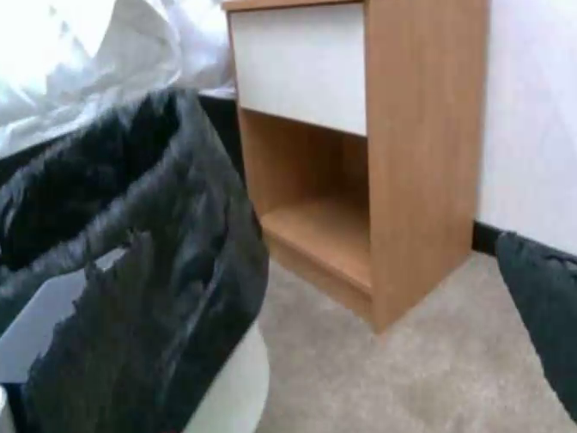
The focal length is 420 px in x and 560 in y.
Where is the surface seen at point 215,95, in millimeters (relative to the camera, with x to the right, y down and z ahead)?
(-168, -208, 985)

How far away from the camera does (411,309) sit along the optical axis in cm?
81.2

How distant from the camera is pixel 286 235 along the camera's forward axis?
965 mm

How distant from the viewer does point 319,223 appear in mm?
985

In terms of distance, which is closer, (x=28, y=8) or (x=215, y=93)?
(x=28, y=8)

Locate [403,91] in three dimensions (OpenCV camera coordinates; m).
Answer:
(0.187, -0.152, 0.692)

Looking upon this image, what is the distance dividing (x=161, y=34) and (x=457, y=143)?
58.7 centimetres

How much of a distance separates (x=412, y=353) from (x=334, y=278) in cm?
20.0

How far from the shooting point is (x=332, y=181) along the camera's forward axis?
1166 millimetres

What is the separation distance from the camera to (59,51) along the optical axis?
0.745 m

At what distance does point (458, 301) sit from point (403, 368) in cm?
19.2

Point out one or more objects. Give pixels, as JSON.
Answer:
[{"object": "liner", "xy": [196, 282]}]

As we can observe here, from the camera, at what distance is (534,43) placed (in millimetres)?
753

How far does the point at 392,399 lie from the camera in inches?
25.40

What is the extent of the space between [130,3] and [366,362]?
0.620 meters

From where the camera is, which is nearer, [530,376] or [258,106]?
[530,376]

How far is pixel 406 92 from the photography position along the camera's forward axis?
69.8 cm

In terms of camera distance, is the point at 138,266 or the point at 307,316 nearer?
the point at 138,266
